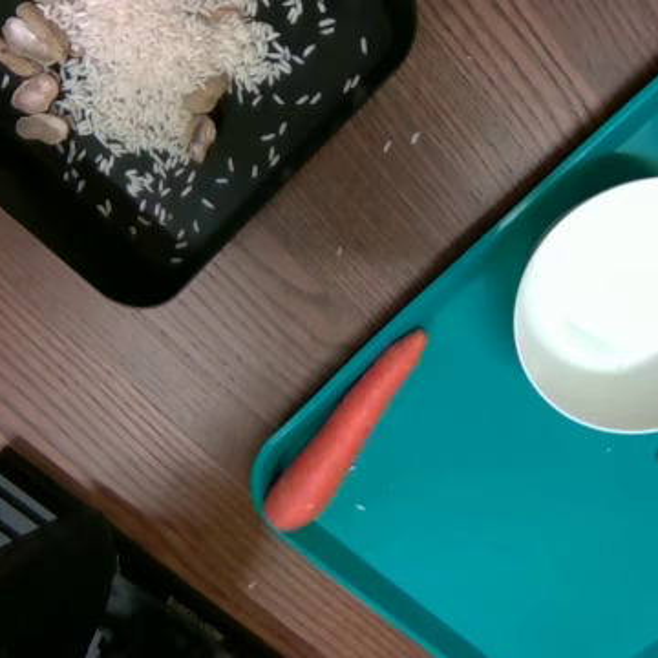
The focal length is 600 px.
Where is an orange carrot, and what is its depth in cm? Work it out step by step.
Pixel: (304, 492)
Opposite edges: (276, 526), (426, 338)
Size in pixels = sqrt((426 - 276)^2 + (526 - 338)^2) = 241 px
Physical size ≈ 13.2 cm
Depth = focal length * physical size / size in pixels = 600 * 13.2 / 241 = 32.9 cm
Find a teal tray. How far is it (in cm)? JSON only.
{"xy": [498, 529], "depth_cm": 35.9}
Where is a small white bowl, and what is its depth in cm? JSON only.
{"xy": [653, 293], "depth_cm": 29.9}
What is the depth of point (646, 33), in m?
0.266
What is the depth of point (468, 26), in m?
0.265
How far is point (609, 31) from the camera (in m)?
0.266
